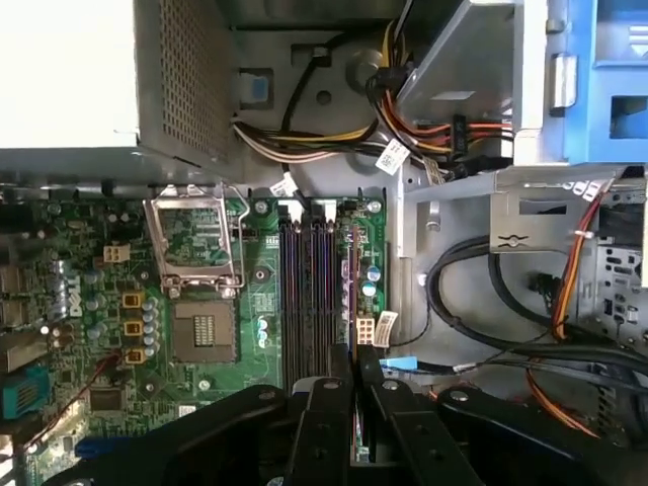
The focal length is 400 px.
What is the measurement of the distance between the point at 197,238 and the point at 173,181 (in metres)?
0.046

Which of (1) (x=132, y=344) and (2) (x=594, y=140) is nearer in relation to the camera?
(2) (x=594, y=140)

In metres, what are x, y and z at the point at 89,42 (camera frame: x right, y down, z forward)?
(-0.065, -0.057, 0.109)

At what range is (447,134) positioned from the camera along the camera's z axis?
0.234 m

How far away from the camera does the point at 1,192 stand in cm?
22.5

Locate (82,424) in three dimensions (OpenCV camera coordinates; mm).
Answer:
(-162, 118, 264)

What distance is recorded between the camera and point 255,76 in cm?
25.6

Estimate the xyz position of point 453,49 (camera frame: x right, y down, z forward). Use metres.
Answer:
(0.045, -0.069, 0.139)

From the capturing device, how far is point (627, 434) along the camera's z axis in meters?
0.236

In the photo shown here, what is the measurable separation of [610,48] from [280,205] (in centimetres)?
17.2

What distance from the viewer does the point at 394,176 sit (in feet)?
0.865

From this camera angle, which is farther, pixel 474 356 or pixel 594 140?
pixel 474 356

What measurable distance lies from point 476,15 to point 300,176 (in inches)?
6.28

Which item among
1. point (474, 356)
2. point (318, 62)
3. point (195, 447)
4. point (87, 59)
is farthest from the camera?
point (474, 356)

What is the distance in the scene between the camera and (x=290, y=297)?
0.254 meters

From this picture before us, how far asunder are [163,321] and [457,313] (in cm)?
19.8

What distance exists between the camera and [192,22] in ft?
0.529

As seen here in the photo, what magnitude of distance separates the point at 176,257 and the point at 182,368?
73 mm

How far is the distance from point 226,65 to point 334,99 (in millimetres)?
72

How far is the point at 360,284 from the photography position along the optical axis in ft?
0.834

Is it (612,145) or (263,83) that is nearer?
(612,145)

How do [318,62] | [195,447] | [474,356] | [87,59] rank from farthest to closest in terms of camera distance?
[474,356], [318,62], [87,59], [195,447]

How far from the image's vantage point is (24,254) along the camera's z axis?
0.253 meters
